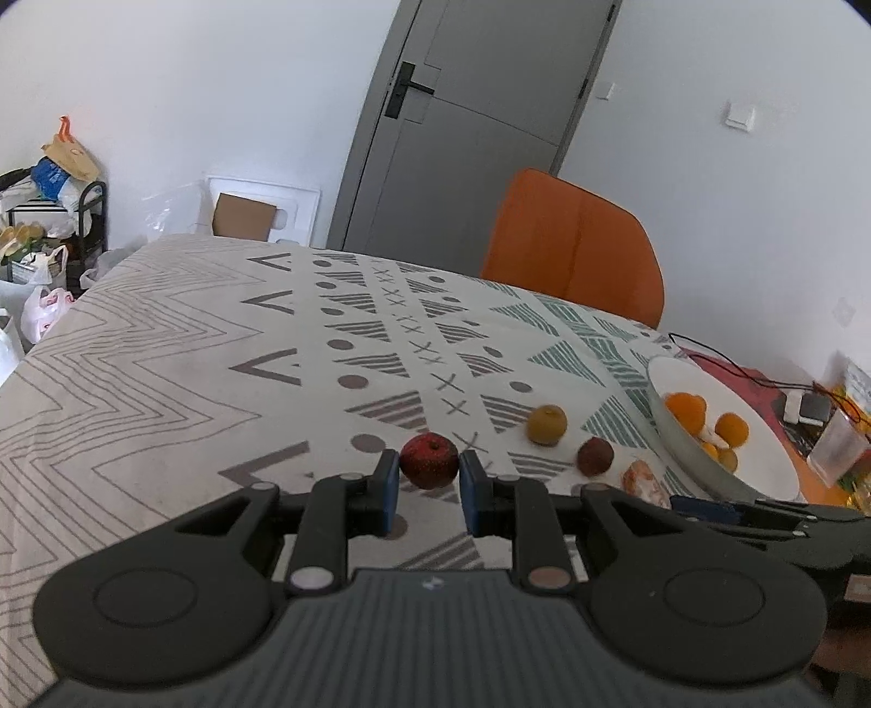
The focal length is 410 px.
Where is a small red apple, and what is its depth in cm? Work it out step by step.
Position in the image: (428, 458)
Edge pixels: (409, 479), (452, 443)
Span in the image = √((452 − 409)² + (479 − 443)²) = 56 px
Physical span ≈ 2.0 cm
Distance = focal length × physical span / span in the image = 410 × 2.0 / 56 = 14.6 cm
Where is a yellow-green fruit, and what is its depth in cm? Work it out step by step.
Position in the image: (549, 423)
Edge pixels: (545, 444), (549, 404)
Span in the image = √((549 − 545)² + (444 − 404)²) = 40 px
Physical span ≈ 2.6 cm
Distance = focal length × physical span / span in the image = 410 × 2.6 / 40 = 26.6 cm
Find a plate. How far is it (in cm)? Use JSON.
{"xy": [766, 470], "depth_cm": 29.0}
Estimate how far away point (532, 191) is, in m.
0.69
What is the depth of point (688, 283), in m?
0.99
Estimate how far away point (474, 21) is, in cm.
114.7
